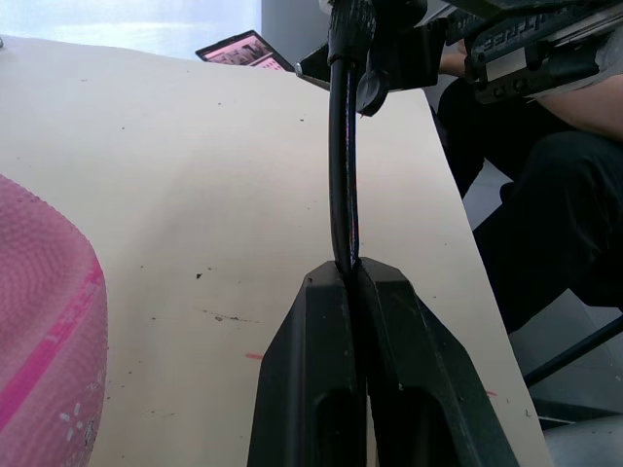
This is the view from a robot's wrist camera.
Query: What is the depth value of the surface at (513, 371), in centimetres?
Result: 20.3 cm
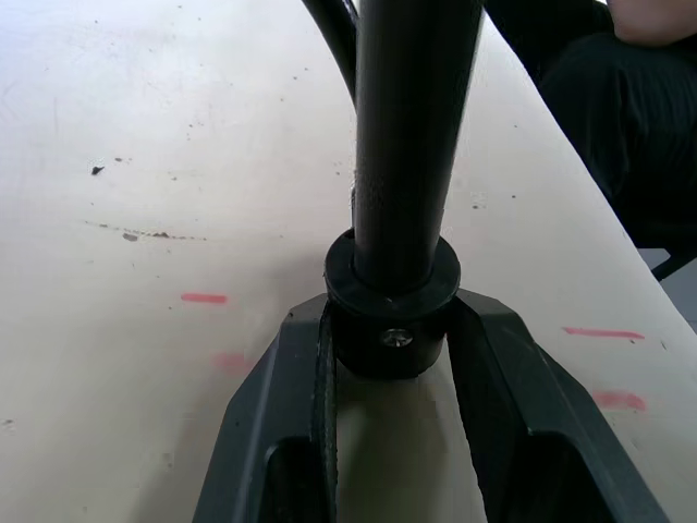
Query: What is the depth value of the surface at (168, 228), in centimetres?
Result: 12.3 cm
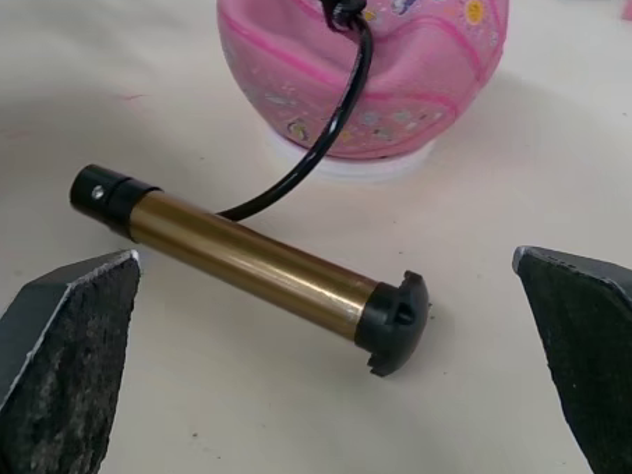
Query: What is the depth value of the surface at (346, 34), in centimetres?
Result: 29.0 cm
